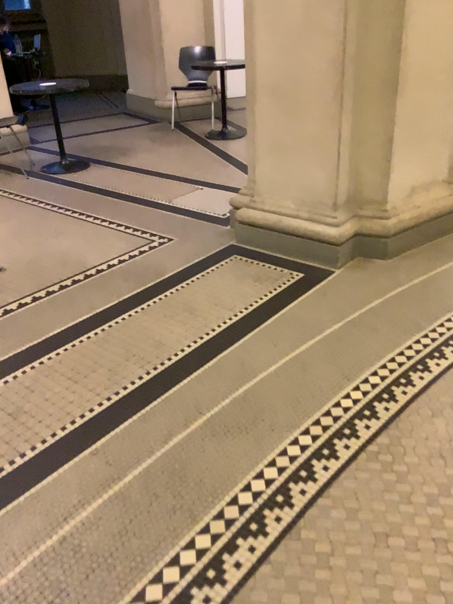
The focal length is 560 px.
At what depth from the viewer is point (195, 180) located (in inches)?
179

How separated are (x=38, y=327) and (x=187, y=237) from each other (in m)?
1.20

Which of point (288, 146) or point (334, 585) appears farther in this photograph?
point (288, 146)

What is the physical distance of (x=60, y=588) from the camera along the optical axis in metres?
1.45

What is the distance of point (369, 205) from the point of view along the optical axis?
10.1ft

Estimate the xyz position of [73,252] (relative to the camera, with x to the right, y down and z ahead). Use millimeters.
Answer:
(-916, -294, 3382)

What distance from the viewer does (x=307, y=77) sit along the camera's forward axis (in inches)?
109

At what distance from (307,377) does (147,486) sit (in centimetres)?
76

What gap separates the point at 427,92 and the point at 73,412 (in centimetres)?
237

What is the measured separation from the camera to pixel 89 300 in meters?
2.83

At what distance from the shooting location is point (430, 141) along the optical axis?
3.11 m

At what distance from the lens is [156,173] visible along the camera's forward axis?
478 cm

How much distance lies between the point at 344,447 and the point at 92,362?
110cm

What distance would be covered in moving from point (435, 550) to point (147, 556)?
0.76 metres

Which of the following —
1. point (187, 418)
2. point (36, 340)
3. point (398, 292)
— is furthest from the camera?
point (398, 292)

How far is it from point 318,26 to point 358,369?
1620mm

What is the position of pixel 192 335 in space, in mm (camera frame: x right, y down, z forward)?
(-147, 147, 2495)

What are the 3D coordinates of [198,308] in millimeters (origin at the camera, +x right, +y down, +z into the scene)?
(-134, 32, 2707)

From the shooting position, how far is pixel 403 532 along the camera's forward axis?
1.55 m

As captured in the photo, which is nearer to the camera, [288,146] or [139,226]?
[288,146]

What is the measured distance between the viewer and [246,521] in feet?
5.25

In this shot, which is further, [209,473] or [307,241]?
[307,241]

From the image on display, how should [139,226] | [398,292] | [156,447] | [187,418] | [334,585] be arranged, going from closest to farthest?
[334,585] → [156,447] → [187,418] → [398,292] → [139,226]
